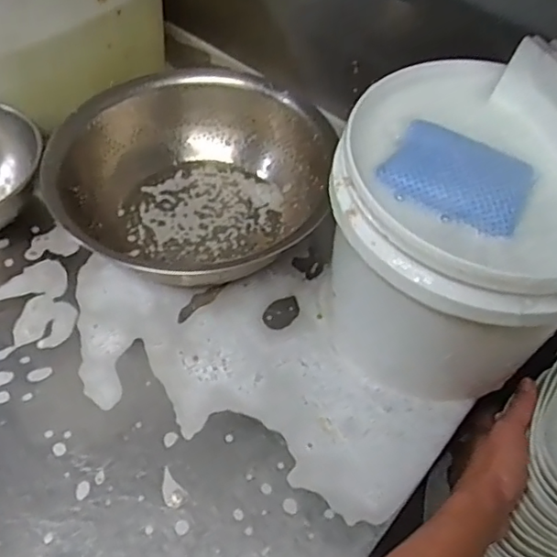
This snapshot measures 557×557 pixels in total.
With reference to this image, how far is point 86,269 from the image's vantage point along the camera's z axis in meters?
0.584

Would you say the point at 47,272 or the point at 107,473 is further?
the point at 47,272

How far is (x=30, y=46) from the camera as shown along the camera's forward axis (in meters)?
0.601

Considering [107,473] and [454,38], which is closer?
[107,473]

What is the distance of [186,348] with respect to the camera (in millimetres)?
539

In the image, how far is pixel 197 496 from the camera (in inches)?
18.27

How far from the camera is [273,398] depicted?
0.516 m

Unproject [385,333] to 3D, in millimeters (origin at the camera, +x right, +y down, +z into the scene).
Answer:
(90, 46, 501)

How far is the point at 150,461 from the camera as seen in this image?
1.573 ft

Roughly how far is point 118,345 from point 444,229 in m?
0.305

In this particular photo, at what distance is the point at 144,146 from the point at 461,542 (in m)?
0.482

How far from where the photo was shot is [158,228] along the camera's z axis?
2.015ft

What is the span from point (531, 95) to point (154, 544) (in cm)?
44.1

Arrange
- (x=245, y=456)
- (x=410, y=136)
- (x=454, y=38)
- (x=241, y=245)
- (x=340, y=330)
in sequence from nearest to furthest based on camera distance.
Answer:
(x=410, y=136) < (x=245, y=456) < (x=340, y=330) < (x=241, y=245) < (x=454, y=38)

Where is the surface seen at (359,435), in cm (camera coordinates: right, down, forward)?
(6.8, 13.1, 49.9)

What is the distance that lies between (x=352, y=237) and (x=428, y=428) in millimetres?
196

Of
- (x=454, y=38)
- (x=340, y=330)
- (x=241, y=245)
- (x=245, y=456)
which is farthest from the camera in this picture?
(x=454, y=38)

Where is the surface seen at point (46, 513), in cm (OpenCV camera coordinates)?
(-17.6, 17.8, 45.1)

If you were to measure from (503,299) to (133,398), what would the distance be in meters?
0.313

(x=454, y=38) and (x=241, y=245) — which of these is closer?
(x=241, y=245)

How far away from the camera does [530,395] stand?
1.702 feet

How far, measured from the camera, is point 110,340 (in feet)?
1.774

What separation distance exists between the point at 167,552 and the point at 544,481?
1.008ft
